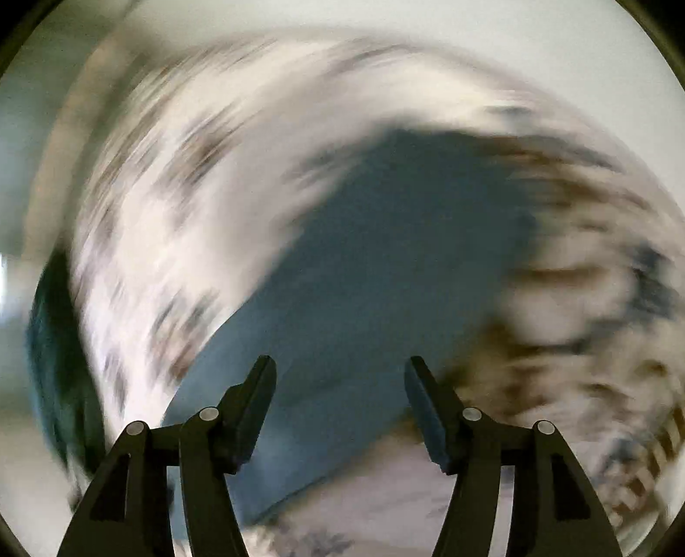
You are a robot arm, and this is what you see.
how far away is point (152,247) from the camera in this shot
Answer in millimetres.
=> About 249 millimetres.
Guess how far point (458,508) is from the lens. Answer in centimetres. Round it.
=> About 4 centimetres.
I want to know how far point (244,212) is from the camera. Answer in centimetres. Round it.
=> About 19 centimetres.
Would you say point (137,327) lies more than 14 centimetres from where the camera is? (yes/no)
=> Yes.
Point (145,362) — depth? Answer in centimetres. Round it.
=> About 24 centimetres.
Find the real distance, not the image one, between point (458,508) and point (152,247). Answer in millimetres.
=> About 331 millimetres.
